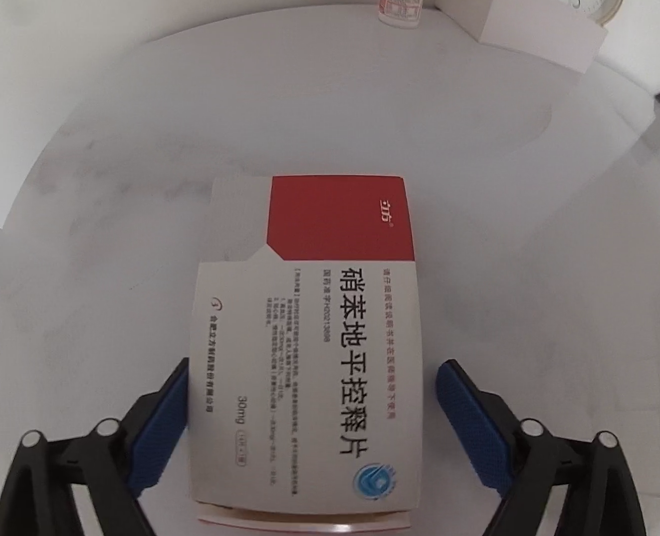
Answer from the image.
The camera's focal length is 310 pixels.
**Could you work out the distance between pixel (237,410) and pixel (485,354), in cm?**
The distance is about 10.3 cm.

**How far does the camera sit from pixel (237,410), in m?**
About 0.090 m from the camera.

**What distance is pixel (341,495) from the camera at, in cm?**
8.0 cm.

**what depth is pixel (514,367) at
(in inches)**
Looks like 4.6 in.

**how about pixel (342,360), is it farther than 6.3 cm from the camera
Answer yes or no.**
Yes.

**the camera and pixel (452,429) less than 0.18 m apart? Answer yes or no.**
Yes.

